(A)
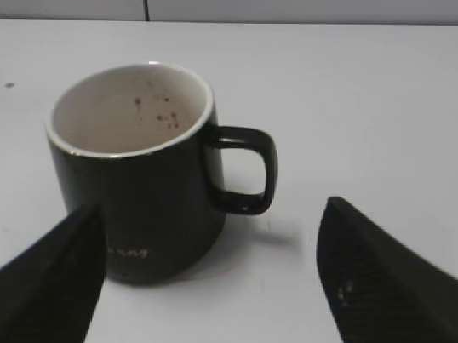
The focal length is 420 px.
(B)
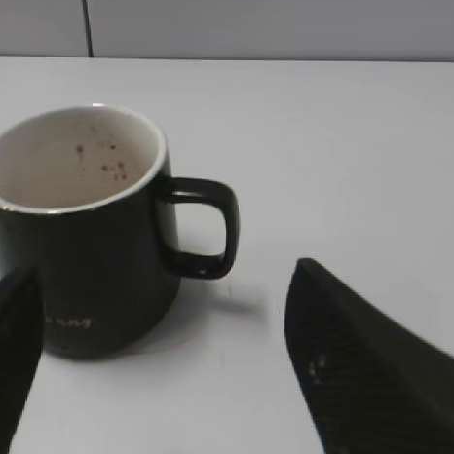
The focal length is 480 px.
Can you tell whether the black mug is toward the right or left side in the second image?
Left
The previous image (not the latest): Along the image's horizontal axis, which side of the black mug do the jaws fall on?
Right
